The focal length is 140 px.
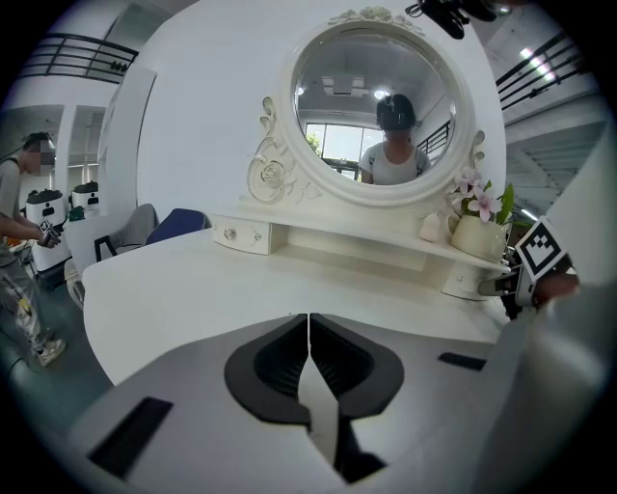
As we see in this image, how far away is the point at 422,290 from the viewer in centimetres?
24.5

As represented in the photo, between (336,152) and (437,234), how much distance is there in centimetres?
33.4

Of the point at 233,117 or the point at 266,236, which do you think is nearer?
the point at 266,236

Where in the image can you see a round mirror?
[370, 115]

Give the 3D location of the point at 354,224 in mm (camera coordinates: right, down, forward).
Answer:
(112, -50, 334)

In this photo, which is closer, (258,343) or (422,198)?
(258,343)

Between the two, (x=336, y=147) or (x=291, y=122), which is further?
(x=336, y=147)

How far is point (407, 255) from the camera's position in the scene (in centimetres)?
33.9

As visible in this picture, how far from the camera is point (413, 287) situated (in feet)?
0.843

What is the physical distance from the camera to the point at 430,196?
278mm

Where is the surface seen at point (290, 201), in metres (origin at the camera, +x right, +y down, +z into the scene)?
(-0.044, -0.121, 0.388)

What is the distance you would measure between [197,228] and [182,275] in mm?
399

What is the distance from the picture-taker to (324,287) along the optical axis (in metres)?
0.237

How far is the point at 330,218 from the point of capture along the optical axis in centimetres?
36.7

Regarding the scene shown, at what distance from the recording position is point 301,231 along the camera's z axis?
40.3cm

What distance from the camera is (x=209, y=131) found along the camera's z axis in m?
0.409

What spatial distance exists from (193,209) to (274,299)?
0.620 meters

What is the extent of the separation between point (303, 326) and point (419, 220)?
1.228 ft
